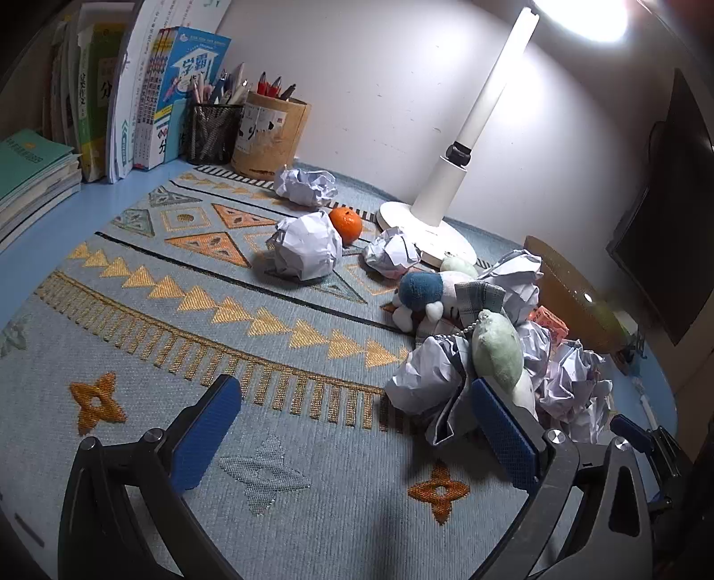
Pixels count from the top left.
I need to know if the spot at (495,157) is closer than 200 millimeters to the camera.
nope

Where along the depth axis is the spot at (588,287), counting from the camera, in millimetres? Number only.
414

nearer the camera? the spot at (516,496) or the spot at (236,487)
spot at (236,487)

